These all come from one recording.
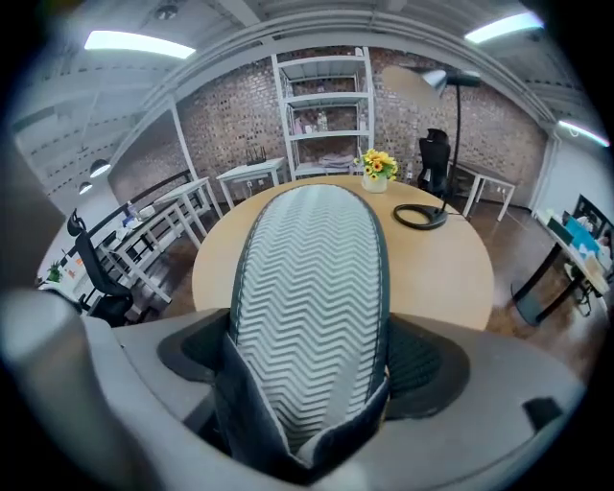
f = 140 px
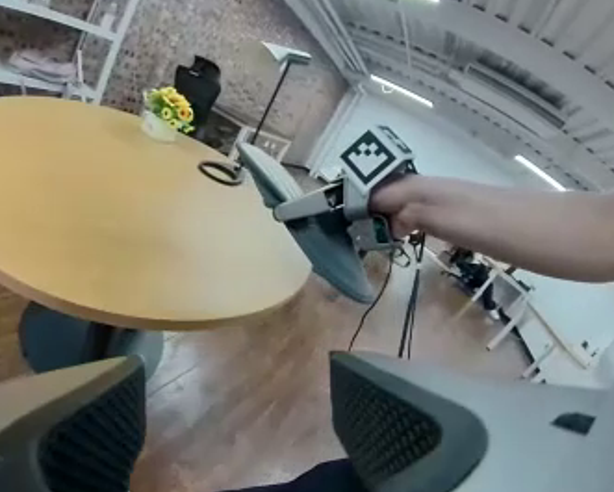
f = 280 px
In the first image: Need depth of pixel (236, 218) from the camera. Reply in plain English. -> Looks like 0.58m.
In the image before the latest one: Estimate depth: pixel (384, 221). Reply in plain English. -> The depth is 0.45m.
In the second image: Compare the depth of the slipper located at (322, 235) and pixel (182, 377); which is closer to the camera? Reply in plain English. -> The slipper located at (322, 235) sits closer.
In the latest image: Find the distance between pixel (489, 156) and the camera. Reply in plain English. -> That's 5.63m.
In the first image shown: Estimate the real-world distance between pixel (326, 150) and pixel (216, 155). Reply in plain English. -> About 2.12m apart.
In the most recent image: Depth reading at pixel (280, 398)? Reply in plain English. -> 1.25m from the camera.
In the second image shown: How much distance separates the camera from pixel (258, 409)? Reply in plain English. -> 1.13m or so.
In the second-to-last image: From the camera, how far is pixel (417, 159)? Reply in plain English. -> That's 2.01m.
